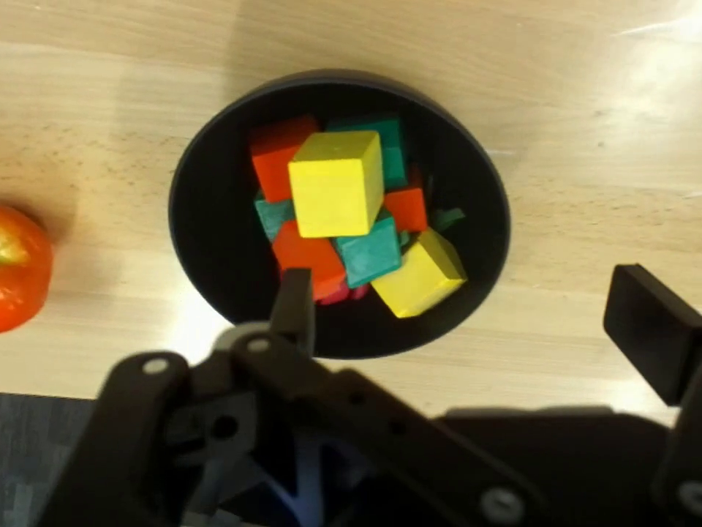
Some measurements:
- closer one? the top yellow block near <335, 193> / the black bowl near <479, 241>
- the top yellow block
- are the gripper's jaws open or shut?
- wide open
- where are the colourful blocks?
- they're piled up in the black bowl on the table.
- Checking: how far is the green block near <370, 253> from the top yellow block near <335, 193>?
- 43 mm
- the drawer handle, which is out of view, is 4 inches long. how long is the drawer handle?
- the drawer handle is 4 inches long.
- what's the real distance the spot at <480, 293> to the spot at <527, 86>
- 113 mm
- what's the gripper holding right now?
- nothing, it's empty
